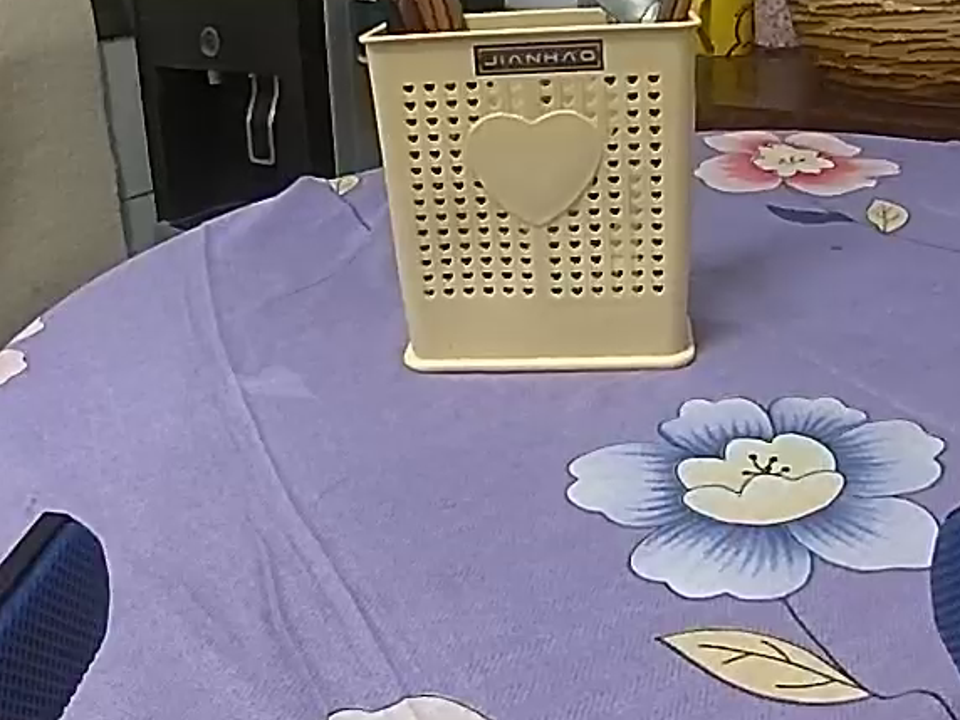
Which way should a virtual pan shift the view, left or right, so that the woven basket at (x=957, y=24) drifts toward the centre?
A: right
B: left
A
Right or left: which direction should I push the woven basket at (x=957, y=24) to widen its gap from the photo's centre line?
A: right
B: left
A
